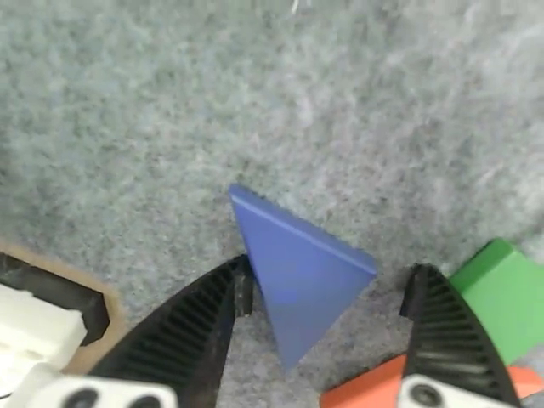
1. the camera and pixel (393, 382) more than 0.09 metres apart? Write 1 for yes and 0 for no.
1
2. From this vantage point, how far off is pixel (27, 240)?
0.110 metres
3. Pixel (434, 117) vs pixel (46, 301), which is nearer the lens?
Pixel (434, 117)
4. Distance between pixel (434, 117) and pixel (46, 301) please
0.122 metres
